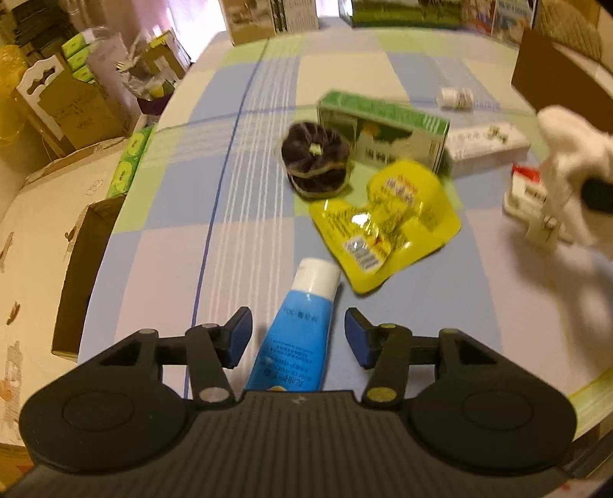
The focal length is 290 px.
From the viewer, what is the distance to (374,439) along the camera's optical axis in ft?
0.15

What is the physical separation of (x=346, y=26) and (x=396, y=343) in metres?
0.64

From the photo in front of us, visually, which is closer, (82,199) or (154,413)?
(154,413)

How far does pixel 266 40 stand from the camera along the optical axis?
0.47m

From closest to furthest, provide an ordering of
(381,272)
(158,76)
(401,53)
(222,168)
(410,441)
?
1. (410,441)
2. (381,272)
3. (222,168)
4. (401,53)
5. (158,76)

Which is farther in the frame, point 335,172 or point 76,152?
point 76,152

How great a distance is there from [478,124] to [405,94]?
102mm

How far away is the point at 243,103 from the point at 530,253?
14.57 inches

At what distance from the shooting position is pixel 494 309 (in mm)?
167

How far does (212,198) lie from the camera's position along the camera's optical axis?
0.843ft

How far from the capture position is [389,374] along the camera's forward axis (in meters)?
0.07

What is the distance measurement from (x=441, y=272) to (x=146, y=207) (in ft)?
0.91

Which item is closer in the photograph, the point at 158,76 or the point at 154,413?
the point at 154,413

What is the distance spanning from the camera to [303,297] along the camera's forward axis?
154 millimetres

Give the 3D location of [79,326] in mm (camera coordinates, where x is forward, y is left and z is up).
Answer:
(418, 426, -161)

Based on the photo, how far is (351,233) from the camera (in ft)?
0.67

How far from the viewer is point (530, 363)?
140 mm

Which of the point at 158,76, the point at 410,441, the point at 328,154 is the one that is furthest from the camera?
the point at 158,76

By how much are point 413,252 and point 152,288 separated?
0.677ft

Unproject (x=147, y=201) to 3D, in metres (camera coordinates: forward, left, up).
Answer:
(0.268, 0.158, 0.044)

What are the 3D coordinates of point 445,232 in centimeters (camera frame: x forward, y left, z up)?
(20.3, -11.5, 0.9)

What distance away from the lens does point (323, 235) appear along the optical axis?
20.6 cm

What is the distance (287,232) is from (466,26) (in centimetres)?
72.5
